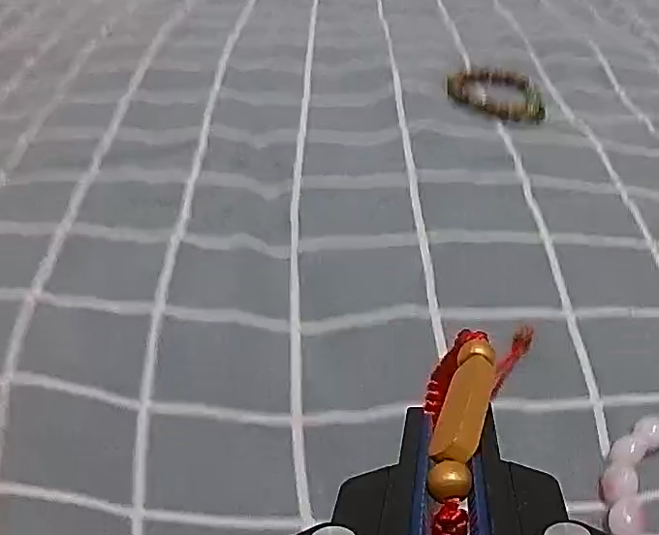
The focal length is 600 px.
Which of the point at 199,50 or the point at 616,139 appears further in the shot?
the point at 199,50

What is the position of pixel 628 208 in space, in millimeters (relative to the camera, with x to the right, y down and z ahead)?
(134, -28, 244)

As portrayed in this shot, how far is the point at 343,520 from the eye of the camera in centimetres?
8.5

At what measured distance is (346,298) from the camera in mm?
212

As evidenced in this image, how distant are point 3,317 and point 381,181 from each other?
0.16 m

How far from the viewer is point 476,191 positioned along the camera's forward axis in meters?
0.25

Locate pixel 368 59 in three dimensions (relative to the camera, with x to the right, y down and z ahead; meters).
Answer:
(0.020, -0.123, 0.338)

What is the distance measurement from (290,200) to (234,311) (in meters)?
0.06

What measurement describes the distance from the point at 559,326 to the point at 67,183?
216 mm

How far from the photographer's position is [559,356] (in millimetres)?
191

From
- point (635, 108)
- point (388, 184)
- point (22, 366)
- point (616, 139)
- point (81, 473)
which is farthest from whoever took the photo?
point (635, 108)

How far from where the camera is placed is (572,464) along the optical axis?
163mm

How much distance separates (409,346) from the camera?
0.643 feet

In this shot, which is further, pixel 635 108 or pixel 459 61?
pixel 459 61

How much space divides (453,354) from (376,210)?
12.4 centimetres

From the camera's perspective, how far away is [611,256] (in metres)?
0.22

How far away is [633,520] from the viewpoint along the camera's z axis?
14.3 cm
